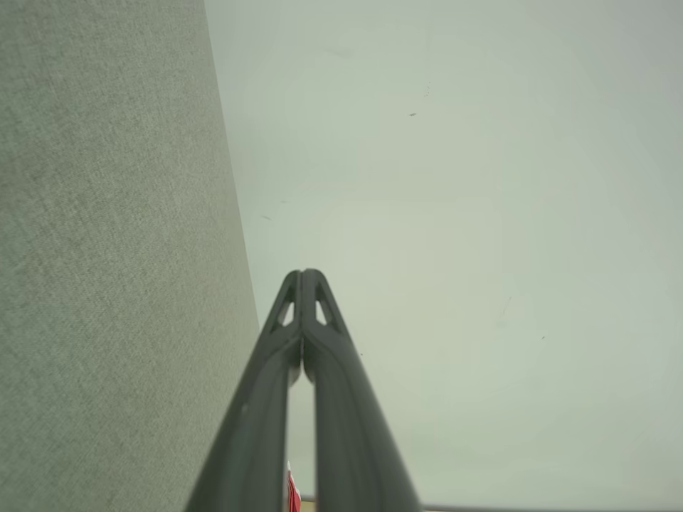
Please tell me whether the surface at x=65, y=198 or the surface at x=193, y=362 is farther from the camera.
The surface at x=193, y=362 is the more distant one.

Please tell me whether the surface at x=70, y=470 or the surface at x=572, y=412 is farther from the camera.
The surface at x=572, y=412 is the more distant one.

Please tell me whether the surface at x=57, y=240 or the surface at x=90, y=203 is farther from the camera.
The surface at x=90, y=203 is the more distant one.

